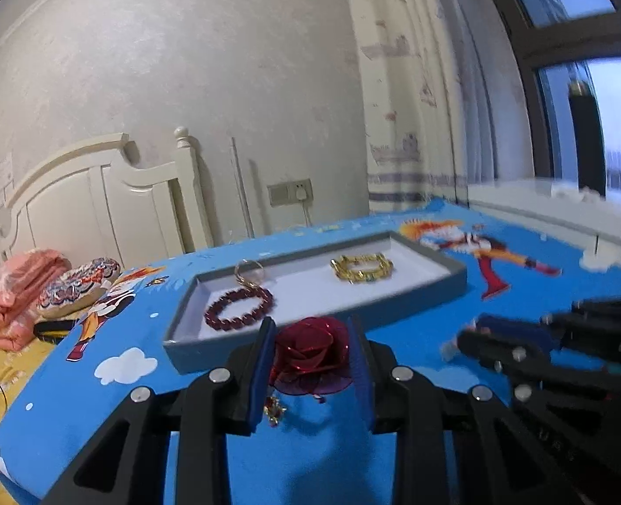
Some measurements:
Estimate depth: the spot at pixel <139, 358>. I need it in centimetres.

22.4

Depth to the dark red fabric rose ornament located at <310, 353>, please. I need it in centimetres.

11.4

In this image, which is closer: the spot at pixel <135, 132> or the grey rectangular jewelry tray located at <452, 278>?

grey rectangular jewelry tray located at <452, 278>

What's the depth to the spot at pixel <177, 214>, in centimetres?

98.4

